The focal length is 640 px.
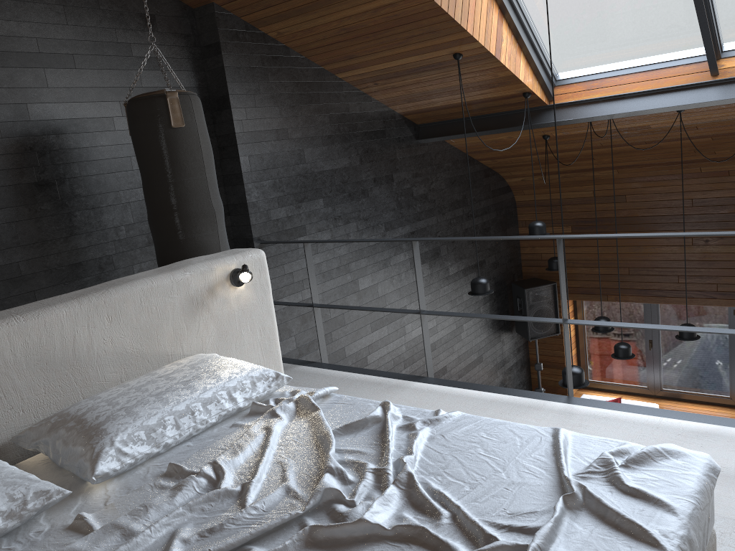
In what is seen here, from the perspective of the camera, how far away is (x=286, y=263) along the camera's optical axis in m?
5.04

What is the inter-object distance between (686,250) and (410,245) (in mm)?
3344

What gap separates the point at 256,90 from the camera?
476 centimetres

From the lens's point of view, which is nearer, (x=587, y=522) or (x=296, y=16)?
(x=587, y=522)

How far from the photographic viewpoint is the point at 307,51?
16.6 feet

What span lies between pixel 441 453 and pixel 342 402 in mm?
551

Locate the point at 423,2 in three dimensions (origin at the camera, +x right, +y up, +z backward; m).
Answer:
(0.37, 1.78, -4.17)

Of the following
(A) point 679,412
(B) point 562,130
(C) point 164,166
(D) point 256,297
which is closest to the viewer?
(D) point 256,297

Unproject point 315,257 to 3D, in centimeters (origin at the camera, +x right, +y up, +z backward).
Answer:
(-43, 14, -531)

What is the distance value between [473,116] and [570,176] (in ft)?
7.01

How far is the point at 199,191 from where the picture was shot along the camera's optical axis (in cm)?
358

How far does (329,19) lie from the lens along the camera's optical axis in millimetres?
4519

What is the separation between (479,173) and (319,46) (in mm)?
3175

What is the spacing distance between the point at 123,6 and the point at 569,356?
3.52 metres

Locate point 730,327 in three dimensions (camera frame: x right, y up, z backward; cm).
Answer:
(436, -64, -765)

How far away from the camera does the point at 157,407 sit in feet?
6.89

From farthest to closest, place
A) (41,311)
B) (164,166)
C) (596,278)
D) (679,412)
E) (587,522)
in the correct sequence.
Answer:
(596,278) → (164,166) → (679,412) → (41,311) → (587,522)

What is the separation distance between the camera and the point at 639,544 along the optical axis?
133 cm

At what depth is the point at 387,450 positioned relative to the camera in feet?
5.97

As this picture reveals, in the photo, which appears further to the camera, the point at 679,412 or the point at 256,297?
the point at 679,412

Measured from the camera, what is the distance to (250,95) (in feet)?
15.5

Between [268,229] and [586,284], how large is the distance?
15.8 ft

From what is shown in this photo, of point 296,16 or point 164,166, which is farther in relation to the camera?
point 296,16
